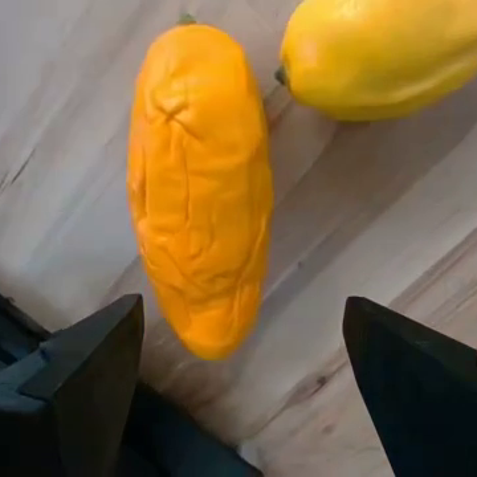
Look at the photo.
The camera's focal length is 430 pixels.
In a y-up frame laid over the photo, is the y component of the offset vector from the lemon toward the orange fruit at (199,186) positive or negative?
negative
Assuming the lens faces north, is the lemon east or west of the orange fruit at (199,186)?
east
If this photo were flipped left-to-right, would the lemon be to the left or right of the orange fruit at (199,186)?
left
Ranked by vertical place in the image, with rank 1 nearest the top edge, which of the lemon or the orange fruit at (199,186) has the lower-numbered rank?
the lemon
